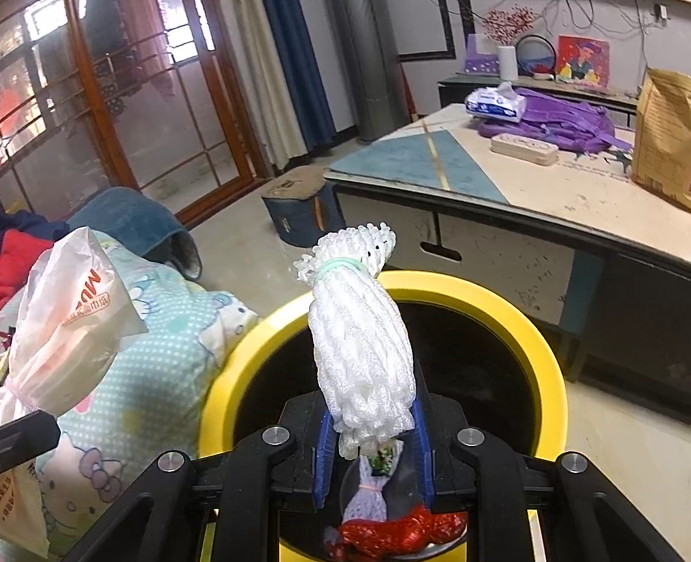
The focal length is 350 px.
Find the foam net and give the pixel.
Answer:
[361,361]

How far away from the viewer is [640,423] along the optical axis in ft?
1.67

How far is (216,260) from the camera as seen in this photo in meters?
1.53

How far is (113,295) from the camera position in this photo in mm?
118

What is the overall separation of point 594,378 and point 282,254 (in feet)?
3.91

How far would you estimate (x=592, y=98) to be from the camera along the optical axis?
1052 mm

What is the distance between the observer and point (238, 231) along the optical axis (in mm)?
1699

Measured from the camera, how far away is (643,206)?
16.83 inches

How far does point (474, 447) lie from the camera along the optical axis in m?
0.07

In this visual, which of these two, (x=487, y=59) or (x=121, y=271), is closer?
(x=121, y=271)

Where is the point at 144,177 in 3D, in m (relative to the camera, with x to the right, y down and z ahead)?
(-1.205, -0.608, 1.742)

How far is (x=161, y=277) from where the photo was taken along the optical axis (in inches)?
12.91

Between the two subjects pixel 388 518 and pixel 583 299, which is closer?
pixel 388 518

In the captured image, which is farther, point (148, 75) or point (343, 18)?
point (343, 18)

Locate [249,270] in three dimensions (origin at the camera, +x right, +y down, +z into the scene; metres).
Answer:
(-0.395, -0.042, 1.382)

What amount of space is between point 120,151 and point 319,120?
1241 millimetres

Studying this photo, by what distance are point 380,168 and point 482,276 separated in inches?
13.09

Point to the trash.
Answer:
[404, 530]

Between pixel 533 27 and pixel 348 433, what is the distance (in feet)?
6.88
